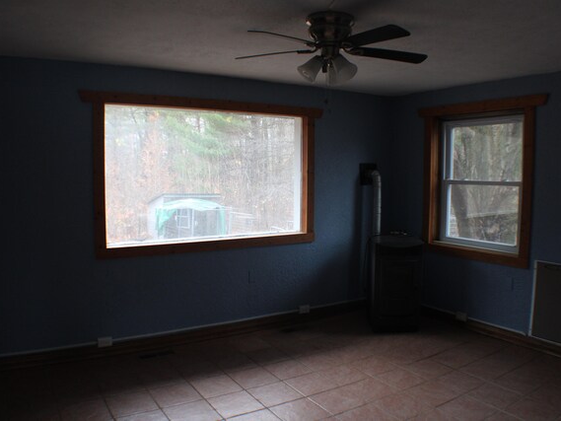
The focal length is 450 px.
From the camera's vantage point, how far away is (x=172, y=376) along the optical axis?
11.4 feet

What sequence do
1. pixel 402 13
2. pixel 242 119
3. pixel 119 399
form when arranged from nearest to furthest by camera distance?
pixel 402 13 → pixel 119 399 → pixel 242 119

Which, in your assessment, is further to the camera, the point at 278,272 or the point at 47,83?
the point at 278,272

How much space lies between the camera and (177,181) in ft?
13.6

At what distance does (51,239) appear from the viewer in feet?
11.7

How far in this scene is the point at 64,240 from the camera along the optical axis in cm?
360

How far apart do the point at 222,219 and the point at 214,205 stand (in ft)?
0.52

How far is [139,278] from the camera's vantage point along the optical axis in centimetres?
391

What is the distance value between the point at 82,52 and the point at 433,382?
11.7 feet

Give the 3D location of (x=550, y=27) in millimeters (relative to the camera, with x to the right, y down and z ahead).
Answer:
(1556, -1057, 2599)

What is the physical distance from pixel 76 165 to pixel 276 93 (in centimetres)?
200

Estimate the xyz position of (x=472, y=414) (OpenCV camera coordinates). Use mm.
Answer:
(1260, 1338, 2955)

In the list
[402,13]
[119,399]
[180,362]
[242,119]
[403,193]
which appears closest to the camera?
[402,13]

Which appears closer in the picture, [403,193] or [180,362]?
[180,362]

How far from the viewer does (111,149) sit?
3.82m

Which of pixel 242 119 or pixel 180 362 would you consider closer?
pixel 180 362

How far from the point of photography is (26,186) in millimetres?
3458

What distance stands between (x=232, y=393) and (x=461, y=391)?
65.3 inches

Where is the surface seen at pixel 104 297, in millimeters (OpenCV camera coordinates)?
(-1482, 728, 3774)

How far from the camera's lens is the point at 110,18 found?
98.8 inches

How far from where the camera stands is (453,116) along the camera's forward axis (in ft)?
15.7

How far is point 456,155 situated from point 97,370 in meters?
4.03

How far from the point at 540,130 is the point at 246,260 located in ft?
9.58
